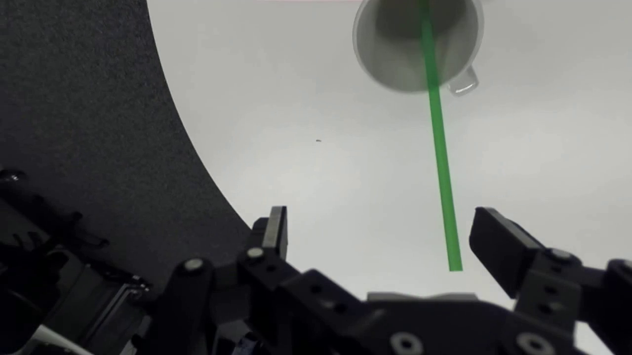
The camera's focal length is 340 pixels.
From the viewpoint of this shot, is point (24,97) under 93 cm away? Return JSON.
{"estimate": false}
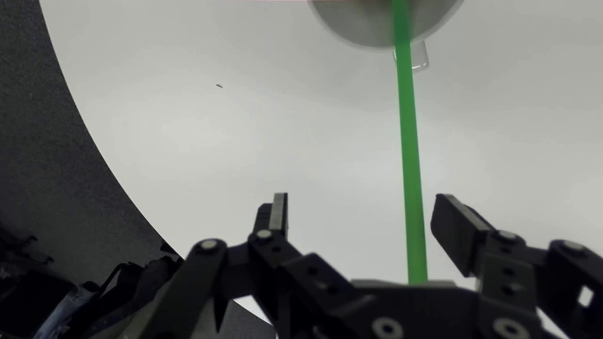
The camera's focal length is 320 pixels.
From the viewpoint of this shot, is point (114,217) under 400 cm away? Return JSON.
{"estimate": true}
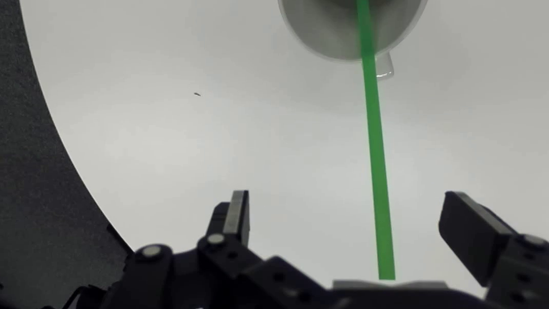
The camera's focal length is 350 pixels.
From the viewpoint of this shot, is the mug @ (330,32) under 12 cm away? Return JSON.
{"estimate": false}
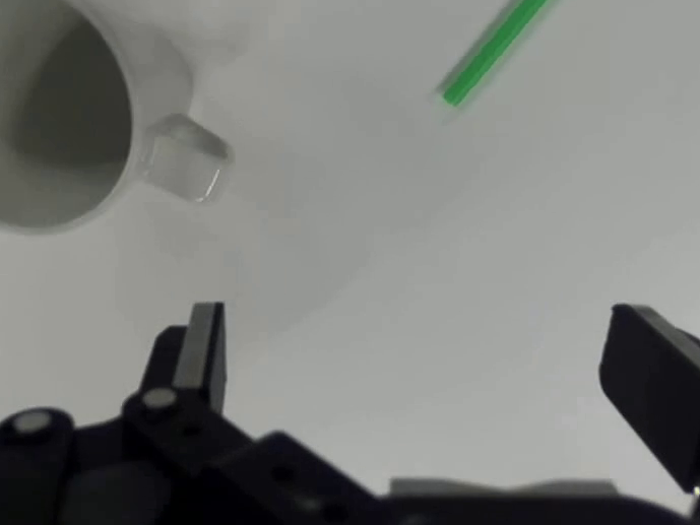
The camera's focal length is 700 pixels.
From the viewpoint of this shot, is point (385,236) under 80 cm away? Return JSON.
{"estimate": true}
